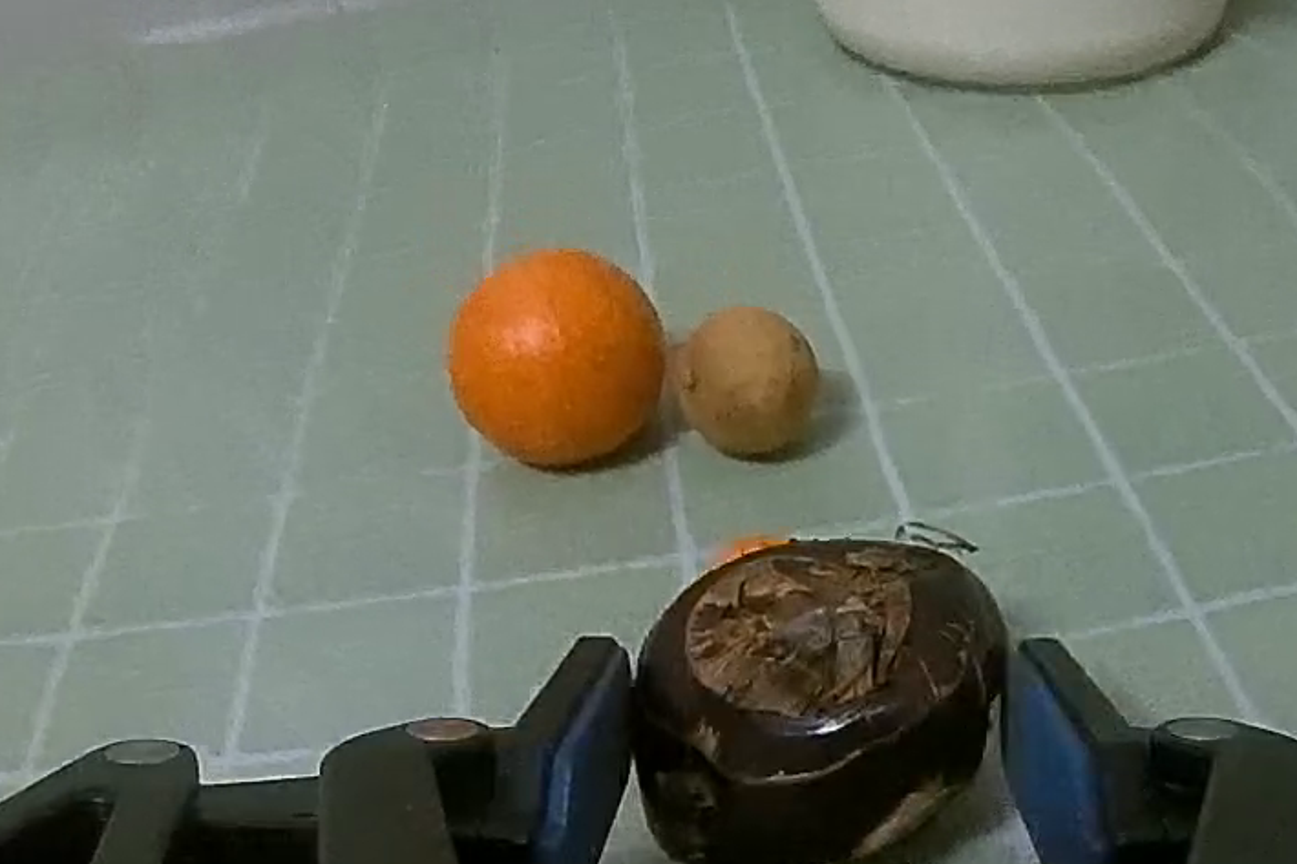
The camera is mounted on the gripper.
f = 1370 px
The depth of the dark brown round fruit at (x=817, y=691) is 5.5 in.
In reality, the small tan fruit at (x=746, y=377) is 1.0 in wide.
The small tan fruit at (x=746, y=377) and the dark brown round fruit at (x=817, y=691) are 3.9 in apart.
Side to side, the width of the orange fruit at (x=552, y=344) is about 1.5 in.
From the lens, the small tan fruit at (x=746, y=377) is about 9.3 in away.
